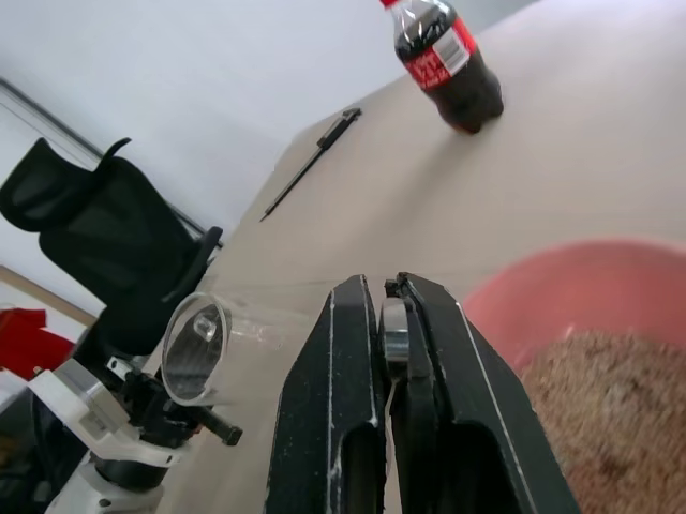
* **the spot at 617,483 distance from viewpoint (metres):** 0.169
* **the spot at 480,367 z distance from camera (metres):** 0.066
* **the spot at 634,446 camera distance (metres):** 0.172
* **closest to lens, the spot at 340,365 or the spot at 54,254:** spot at 340,365
* **the spot at 534,377 camera range (metres):** 0.212
* **camera-to-spot at 51,191 distance (metres):** 0.985
* **3D dist the spot at 534,377 to the spot at 54,254 (metres):** 1.235
